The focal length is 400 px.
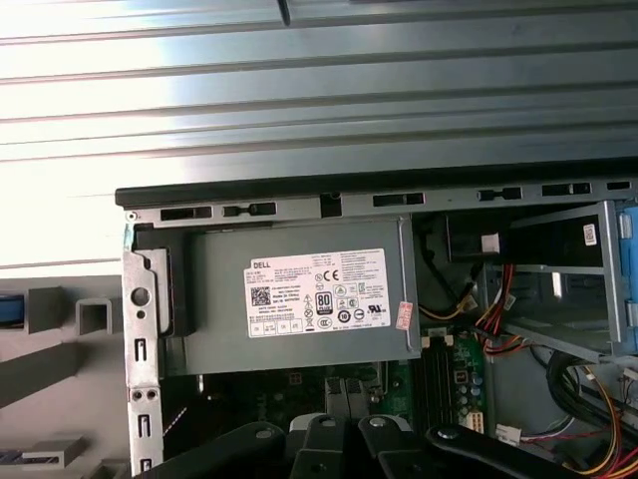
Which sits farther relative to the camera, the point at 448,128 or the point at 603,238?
the point at 448,128

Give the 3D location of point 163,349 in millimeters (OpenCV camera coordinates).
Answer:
(-82, 55, 206)

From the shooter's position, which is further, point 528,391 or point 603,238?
point 528,391

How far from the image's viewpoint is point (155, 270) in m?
0.201

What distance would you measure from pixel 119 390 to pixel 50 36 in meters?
0.347

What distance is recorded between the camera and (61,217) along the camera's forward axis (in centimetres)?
37.3

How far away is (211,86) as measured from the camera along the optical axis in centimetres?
38.1

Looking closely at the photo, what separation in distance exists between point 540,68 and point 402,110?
0.146 meters

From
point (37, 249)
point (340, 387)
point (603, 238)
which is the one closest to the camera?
point (340, 387)

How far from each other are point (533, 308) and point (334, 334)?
237 millimetres

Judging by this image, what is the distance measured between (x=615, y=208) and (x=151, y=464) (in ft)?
0.917

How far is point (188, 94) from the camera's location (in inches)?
14.96

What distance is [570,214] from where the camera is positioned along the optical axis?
0.248m

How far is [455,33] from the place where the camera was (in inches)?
15.24

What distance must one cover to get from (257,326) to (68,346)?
24.5 centimetres

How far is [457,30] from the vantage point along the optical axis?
15.24 inches

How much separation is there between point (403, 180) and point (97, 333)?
0.318 m

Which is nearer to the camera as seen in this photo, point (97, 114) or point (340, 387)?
point (340, 387)

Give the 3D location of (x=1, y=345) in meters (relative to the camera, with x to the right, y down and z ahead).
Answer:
(-0.292, 0.093, 0.359)

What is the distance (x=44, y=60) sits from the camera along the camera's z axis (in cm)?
37.9

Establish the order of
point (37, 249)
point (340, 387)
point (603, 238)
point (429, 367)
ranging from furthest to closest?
1. point (37, 249)
2. point (429, 367)
3. point (603, 238)
4. point (340, 387)

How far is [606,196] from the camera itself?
0.212m

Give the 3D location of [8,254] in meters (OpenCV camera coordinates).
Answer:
(-0.296, 0.010, 0.371)
